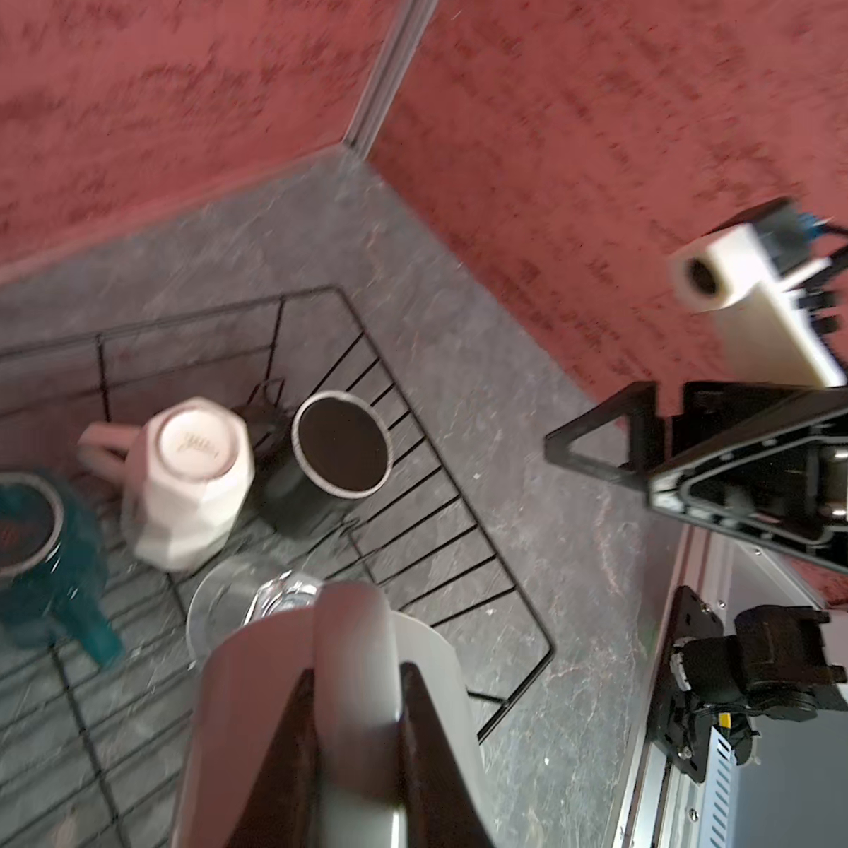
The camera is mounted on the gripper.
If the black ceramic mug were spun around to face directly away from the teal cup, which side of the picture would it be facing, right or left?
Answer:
right
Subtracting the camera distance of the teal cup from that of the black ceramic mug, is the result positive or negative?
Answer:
positive
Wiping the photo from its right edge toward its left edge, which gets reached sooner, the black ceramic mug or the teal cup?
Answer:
the black ceramic mug
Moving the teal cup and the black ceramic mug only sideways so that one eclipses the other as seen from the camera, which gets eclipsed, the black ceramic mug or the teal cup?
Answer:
the black ceramic mug
